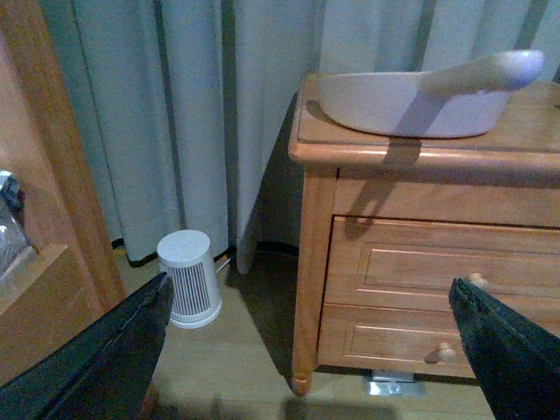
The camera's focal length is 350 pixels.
Determine whether pixel (256,361) is located at a distance greater than 60 inches from the camera.
Nope
Is pixel (73,222) farther from the camera than pixel (101,289), or is it the other way around?
Pixel (101,289)
Need depth of pixel (552,199) from the camera.
15.0 inches
Find the depth of pixel (402,239).
16.6 inches
please estimate depth for pixel (98,226)
17.0 inches
Quick one: depth of pixel (503,206)?
15.2 inches
Please compute the straight-line distance between pixel (73,222) and pixel (503,206).
18.5 inches
